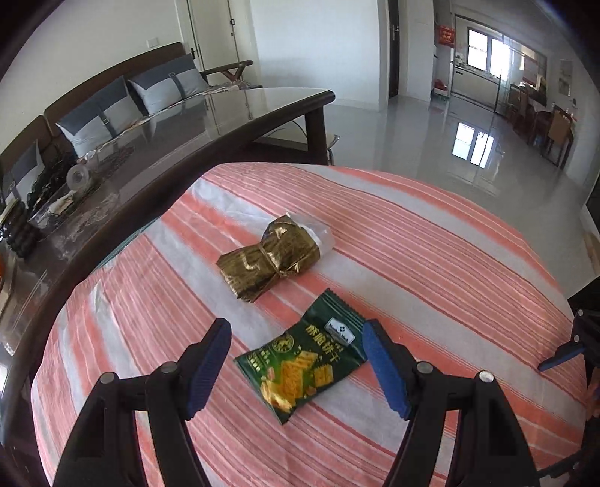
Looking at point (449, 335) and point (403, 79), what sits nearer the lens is point (449, 335).
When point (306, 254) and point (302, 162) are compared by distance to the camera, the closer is point (306, 254).
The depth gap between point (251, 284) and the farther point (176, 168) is 12.5 cm.
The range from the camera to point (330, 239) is 18.2 cm.
